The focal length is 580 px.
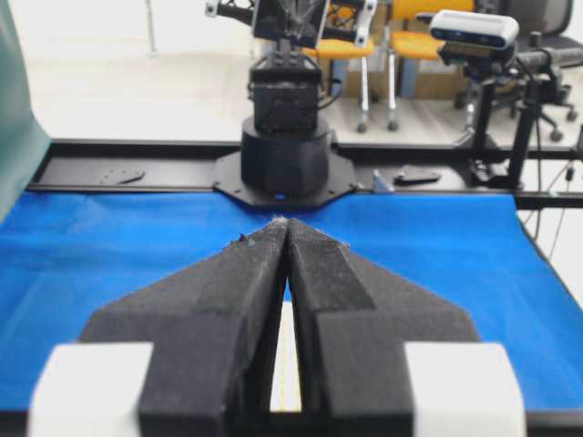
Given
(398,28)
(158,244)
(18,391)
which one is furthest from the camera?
(398,28)

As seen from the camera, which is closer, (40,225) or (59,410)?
(59,410)

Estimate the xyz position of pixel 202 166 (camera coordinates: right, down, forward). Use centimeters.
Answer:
(-12.4, -7.7, 91.6)

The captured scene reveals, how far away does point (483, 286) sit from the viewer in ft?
2.126

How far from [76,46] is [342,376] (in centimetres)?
473.0

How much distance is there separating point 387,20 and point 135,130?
1.533 meters

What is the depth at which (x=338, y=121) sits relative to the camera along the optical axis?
327.1 centimetres

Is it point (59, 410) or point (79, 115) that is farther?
point (79, 115)

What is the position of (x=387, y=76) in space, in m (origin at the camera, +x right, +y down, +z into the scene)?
(0.642, -0.838, 3.490)

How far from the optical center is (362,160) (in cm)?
94.6

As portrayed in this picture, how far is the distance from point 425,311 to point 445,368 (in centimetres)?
1.1

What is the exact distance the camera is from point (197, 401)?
6.4 cm

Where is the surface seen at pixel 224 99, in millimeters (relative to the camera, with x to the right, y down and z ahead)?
(-356, -727, 3656)

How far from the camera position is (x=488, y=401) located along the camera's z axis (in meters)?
0.065

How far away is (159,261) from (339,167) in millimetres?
333

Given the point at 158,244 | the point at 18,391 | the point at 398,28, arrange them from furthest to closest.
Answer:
the point at 398,28, the point at 158,244, the point at 18,391

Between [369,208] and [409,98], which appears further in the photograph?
[409,98]

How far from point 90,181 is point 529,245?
0.616 meters

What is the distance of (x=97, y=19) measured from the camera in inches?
167.76

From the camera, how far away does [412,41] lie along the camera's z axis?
3.130 metres

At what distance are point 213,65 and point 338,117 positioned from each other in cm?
141.1

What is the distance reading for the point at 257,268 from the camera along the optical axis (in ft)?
0.343

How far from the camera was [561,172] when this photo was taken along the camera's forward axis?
87.9 centimetres
